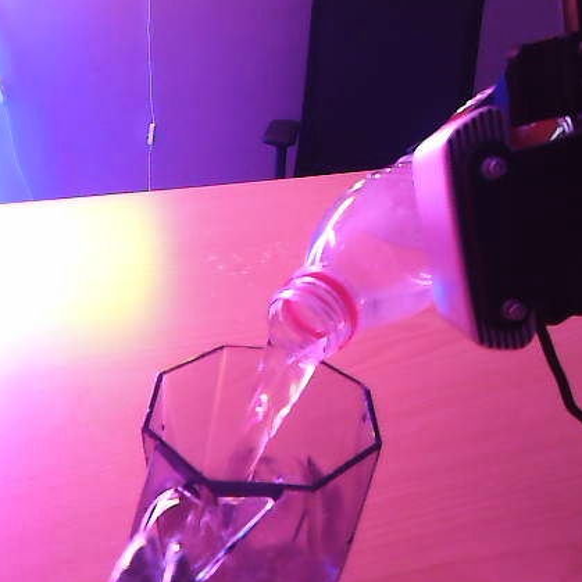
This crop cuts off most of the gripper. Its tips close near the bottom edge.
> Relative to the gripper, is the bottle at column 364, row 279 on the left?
no
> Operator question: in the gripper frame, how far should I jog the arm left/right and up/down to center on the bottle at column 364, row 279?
It's 6.2 centimeters right and 2.7 centimeters down in the gripper's frame.
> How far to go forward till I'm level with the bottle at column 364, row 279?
Roughly 15.1 centimeters ahead of the tips.
